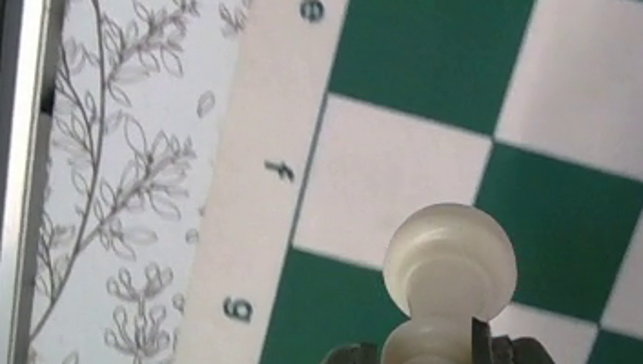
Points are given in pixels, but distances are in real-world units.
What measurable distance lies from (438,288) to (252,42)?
7.8 cm

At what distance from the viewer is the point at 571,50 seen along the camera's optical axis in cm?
15.7

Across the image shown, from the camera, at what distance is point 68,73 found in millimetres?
177

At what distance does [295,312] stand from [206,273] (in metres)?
0.022

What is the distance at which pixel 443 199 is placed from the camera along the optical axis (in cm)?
17.3

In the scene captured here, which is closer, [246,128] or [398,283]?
[398,283]

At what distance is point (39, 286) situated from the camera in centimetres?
19.8

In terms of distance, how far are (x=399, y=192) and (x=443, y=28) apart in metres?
0.038

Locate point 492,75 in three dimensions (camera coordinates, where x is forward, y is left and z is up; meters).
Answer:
(0.161, -0.036, 0.023)

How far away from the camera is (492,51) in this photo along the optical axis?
15.9cm

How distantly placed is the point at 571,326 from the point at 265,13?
99mm

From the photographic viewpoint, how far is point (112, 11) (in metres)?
0.170

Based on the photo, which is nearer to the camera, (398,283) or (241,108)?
(398,283)

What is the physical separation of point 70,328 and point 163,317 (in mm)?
23

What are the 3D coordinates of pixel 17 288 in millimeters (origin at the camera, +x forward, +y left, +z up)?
(199, 71, -25)

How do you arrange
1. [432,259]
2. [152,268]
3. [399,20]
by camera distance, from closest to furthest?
[432,259] → [399,20] → [152,268]

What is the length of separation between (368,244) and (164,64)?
0.060 m

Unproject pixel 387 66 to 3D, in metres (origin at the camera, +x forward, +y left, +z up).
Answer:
(0.164, -0.014, 0.025)

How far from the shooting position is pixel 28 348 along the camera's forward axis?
204mm

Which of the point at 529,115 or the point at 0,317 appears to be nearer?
the point at 529,115

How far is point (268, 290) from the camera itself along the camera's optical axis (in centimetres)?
18.7

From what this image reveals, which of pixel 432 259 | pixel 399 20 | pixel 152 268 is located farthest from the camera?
pixel 152 268

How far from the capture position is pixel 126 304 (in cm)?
19.6
